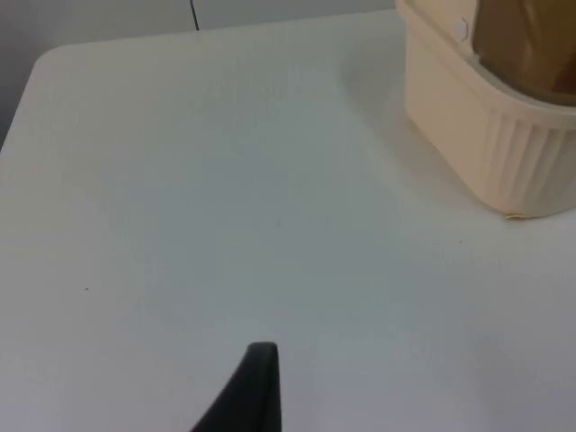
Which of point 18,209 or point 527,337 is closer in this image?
point 527,337

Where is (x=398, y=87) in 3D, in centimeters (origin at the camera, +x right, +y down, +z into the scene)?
(12.1, -15.7, 62.9)

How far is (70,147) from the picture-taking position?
60.2cm

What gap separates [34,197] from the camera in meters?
0.553

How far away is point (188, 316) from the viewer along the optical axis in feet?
1.466

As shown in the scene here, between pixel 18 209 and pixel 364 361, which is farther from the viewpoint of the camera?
pixel 18 209

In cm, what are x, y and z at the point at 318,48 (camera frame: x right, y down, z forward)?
(3.3, -22.3, 69.6)

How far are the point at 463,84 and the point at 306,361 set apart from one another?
25.5 cm

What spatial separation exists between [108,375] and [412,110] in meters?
0.384

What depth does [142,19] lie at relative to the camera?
727 mm

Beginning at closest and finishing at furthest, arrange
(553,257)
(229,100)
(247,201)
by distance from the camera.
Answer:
(553,257) → (247,201) → (229,100)

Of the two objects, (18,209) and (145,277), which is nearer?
(145,277)

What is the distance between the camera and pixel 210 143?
1.935ft

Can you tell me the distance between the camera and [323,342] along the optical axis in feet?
1.382

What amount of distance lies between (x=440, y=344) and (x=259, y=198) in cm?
21.6

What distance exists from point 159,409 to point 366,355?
155 mm

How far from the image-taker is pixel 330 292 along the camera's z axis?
0.451m

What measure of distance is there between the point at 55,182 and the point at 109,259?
13.1cm

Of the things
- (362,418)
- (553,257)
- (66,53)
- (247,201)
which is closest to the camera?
(362,418)

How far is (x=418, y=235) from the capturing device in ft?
1.590

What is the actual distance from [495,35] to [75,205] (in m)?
0.402

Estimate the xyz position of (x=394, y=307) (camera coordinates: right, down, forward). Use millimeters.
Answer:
(82, 64, 438)

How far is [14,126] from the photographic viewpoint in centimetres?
63.3
